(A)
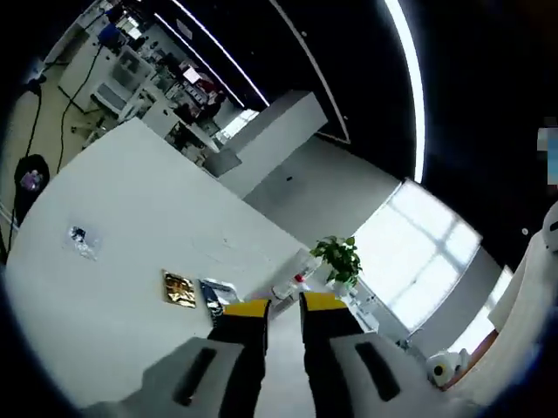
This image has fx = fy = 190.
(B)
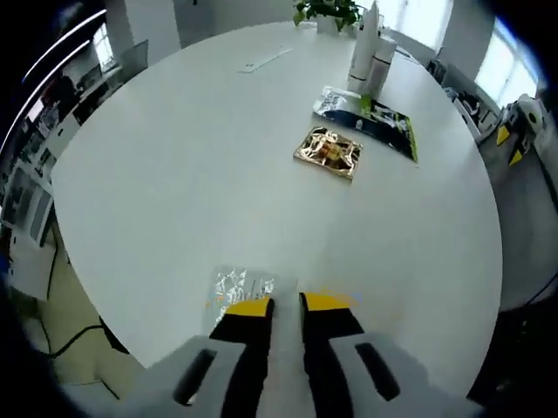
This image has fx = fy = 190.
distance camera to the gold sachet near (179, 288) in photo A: 251 mm
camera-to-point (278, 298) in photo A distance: 338 mm
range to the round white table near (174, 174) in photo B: 173 mm
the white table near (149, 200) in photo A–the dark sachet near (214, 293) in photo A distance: 262 mm
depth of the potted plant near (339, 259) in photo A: 1117 mm
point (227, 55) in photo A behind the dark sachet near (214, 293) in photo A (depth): 2881 mm
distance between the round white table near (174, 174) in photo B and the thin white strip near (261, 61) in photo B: 345 mm
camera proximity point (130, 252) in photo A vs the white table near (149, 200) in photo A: point (130, 252) in photo A
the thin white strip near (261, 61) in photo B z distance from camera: 322 mm
